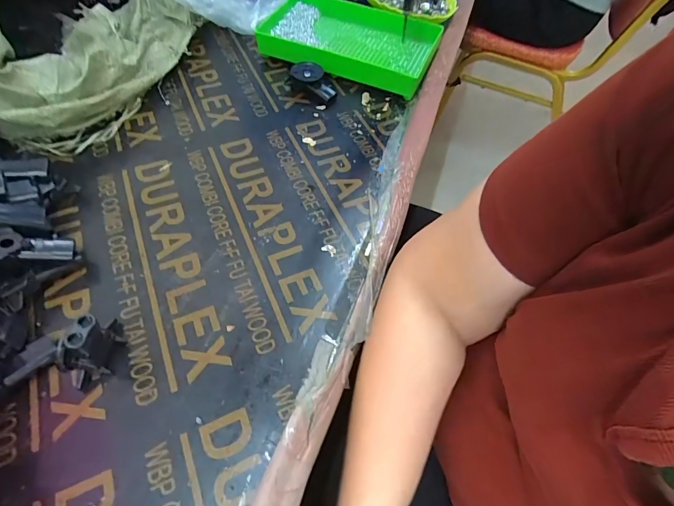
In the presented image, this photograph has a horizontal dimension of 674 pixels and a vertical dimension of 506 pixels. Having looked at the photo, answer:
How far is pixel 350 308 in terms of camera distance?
359mm

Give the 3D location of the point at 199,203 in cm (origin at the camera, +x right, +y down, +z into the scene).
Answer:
(-15.1, -5.5, 41.3)

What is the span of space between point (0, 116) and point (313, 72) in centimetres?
34.7

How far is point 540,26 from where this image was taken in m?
1.057

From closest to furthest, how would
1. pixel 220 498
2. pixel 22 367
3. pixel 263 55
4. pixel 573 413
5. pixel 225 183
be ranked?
pixel 573 413 → pixel 220 498 → pixel 22 367 → pixel 225 183 → pixel 263 55

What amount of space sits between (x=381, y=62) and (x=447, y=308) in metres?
0.416

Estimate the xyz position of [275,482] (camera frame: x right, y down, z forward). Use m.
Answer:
(-0.044, 0.162, 0.274)

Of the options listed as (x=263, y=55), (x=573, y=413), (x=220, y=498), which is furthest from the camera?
(x=263, y=55)

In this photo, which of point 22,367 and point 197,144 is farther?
point 197,144

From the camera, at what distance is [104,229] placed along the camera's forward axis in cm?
39.2

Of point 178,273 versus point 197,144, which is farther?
point 197,144

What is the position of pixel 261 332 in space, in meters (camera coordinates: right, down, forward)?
(-0.067, 0.070, 0.339)

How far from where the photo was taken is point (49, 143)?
0.437m

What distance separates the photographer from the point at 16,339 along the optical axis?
0.312m

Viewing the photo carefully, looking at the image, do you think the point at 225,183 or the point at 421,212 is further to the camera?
the point at 421,212

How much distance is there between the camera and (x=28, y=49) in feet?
1.668

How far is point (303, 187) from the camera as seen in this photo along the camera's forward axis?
0.430 m

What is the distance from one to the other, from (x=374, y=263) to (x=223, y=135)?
0.252 meters

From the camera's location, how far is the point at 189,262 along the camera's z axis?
0.371 m

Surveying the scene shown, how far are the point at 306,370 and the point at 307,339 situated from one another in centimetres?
2.7

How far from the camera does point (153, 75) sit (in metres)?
0.484

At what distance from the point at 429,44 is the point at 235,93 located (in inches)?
11.81

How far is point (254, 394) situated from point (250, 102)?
1.233ft
